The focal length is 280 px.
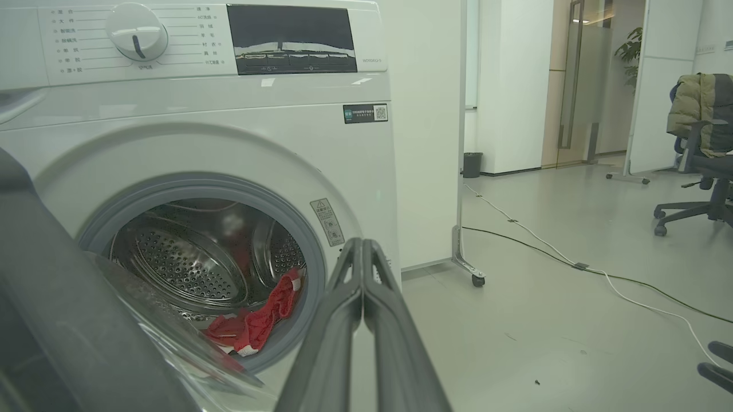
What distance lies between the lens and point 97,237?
289 millimetres

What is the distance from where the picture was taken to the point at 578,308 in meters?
0.944

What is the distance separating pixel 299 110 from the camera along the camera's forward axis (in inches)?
12.02

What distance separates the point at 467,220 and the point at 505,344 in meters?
1.076

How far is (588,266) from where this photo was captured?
1176mm

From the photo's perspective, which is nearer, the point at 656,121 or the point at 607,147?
the point at 656,121

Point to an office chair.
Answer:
[704,159]

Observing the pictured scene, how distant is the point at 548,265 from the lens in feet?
4.046

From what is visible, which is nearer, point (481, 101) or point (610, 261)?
point (610, 261)

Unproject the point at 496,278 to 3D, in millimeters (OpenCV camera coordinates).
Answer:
(541, 250, 1159)

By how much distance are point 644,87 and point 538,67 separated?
872mm

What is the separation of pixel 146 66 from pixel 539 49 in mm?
3334

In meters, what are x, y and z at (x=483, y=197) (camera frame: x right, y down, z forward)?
(0.948, -0.182, 2.277)

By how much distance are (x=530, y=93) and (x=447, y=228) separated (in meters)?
2.394

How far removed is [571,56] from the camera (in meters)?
2.678

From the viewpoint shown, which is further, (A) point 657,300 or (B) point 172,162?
(A) point 657,300

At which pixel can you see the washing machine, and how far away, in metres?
(320, 149), 0.334 metres

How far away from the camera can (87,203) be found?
10.76 inches

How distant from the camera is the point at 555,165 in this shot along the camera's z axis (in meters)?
3.092
